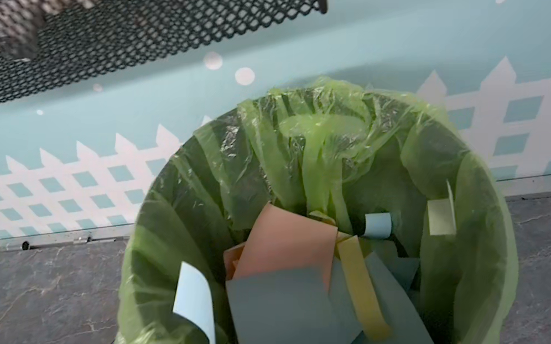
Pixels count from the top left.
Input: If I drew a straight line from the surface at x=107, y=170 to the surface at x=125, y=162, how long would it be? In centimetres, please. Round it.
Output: ~3 cm.
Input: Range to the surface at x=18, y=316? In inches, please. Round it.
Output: ~19 in.
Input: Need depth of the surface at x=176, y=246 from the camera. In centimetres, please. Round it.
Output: ~24 cm.
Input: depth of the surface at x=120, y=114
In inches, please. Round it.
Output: ~17 in.
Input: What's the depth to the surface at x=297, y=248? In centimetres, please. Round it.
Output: ~30 cm.
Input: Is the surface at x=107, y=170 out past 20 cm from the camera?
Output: Yes.
